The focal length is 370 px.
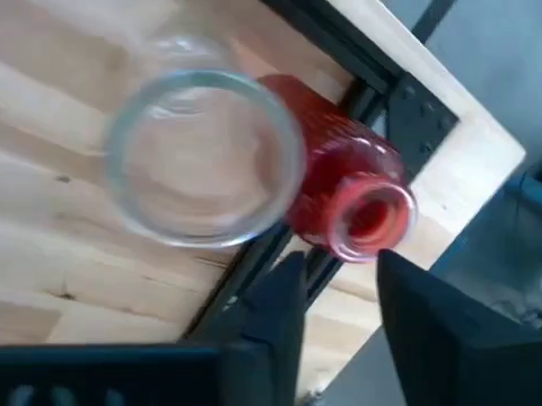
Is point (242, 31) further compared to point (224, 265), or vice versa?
point (224, 265)

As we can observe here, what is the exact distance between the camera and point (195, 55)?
20.9 centimetres

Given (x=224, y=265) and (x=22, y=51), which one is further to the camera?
(x=224, y=265)

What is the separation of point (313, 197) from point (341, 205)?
0.012 m

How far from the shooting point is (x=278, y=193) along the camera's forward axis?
10.1cm

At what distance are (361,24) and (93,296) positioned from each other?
0.839 ft

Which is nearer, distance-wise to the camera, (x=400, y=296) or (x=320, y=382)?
(x=400, y=296)

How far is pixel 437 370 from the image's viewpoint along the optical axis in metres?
0.064

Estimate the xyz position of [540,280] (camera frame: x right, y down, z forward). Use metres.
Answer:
(1.288, 0.371, 1.613)

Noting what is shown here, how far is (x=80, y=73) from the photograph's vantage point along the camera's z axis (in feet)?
0.660

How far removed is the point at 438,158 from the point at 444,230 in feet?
0.261

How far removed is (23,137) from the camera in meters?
0.210

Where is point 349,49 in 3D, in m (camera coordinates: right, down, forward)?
(0.045, -0.089, 0.207)

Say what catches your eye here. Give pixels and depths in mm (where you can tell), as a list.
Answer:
- clear vase (203, 158)
- red vase (361, 214): 133 mm

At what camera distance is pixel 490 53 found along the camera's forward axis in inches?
46.55

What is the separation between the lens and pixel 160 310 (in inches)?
11.45

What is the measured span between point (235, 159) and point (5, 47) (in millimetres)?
127

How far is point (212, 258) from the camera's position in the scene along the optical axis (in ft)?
0.916
